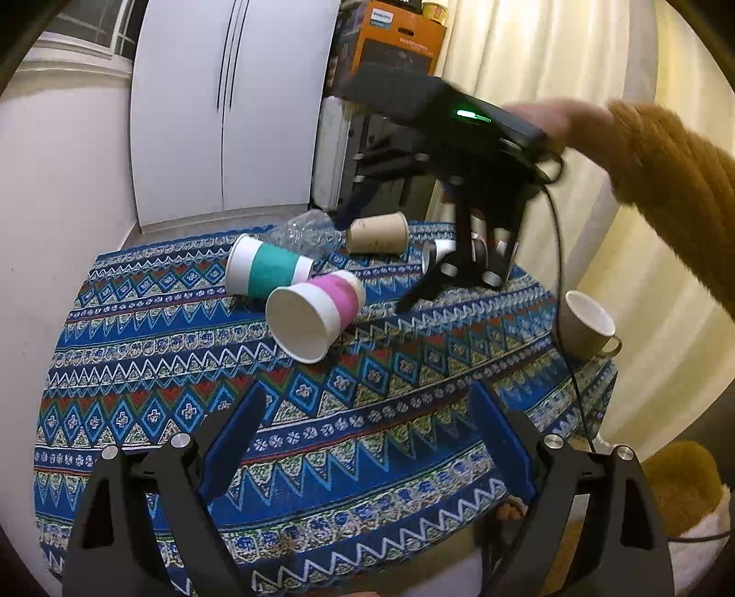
Seen from the camera, the pink-banded cup seen at (317, 312) lies at a depth of 24 cm.
The distance from the camera to the white cabinet seen at (229, 109) is 100 cm.
From where the picture was taken, the brown paper cup seen at (378, 233) is about 42 cm away.
Judging by eye, the teal-banded cup seen at (266, 273) is 29 cm from the camera.
